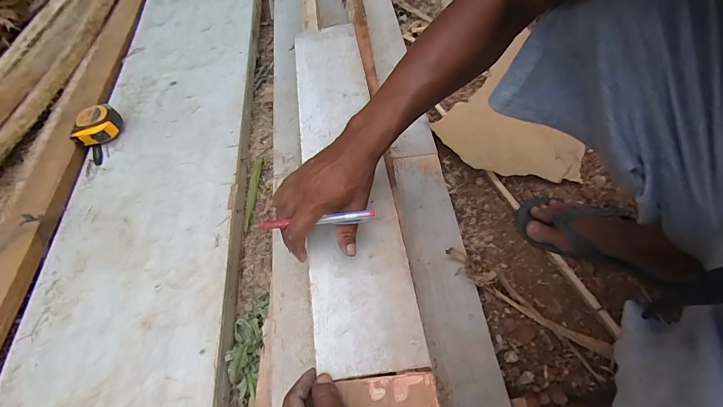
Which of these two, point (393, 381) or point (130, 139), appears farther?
point (130, 139)

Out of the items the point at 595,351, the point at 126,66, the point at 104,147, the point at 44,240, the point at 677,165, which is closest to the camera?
the point at 677,165

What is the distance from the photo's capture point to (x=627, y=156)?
1.136 feet

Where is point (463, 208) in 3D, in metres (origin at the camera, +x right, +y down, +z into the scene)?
(0.181, 0.009, 0.617)

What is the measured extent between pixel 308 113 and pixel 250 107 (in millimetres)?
247

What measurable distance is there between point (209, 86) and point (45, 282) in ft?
1.525

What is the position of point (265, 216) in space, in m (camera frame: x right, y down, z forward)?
(-0.171, 0.024, 0.624)

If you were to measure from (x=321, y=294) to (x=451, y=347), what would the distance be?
20.1cm

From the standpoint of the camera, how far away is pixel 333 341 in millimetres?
380

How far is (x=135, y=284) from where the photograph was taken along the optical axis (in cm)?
53.1

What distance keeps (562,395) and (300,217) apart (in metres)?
0.431

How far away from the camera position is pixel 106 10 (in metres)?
0.951

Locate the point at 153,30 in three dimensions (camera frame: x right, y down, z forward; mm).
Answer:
(-514, -429, 861)

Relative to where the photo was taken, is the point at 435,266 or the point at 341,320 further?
the point at 435,266

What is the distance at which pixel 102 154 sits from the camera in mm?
673

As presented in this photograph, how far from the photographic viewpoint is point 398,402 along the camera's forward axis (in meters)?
0.346

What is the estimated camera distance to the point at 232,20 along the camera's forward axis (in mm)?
889

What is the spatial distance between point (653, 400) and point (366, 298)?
0.262 metres

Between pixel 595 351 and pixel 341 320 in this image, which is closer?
pixel 341 320

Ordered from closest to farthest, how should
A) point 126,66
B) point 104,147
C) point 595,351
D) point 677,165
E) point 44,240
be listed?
point 677,165 < point 595,351 < point 44,240 < point 104,147 < point 126,66

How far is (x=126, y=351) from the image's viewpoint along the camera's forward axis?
0.478 metres

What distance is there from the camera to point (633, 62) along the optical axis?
30.2 centimetres

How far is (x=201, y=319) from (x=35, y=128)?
0.651 metres
